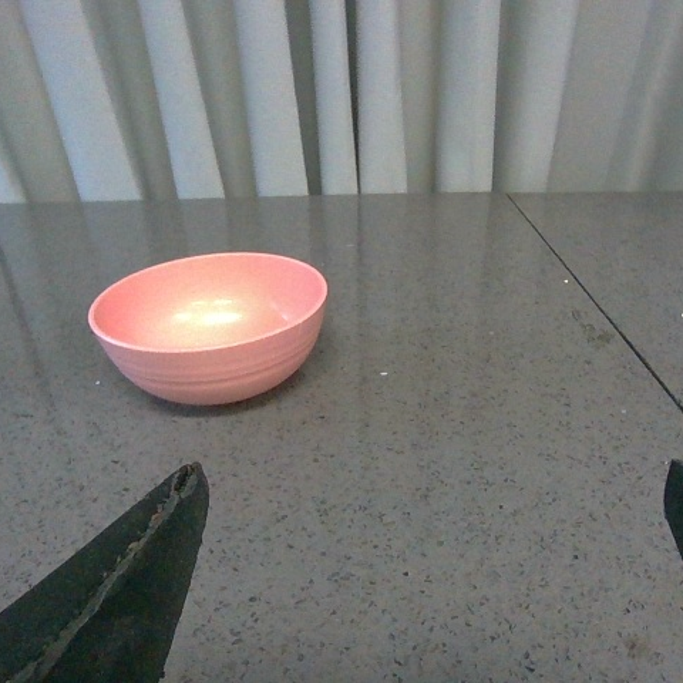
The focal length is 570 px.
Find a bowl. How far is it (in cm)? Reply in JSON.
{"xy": [208, 327], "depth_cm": 39.1}
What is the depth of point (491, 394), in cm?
33.8
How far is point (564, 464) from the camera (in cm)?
28.5
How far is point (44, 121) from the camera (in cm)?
68.2
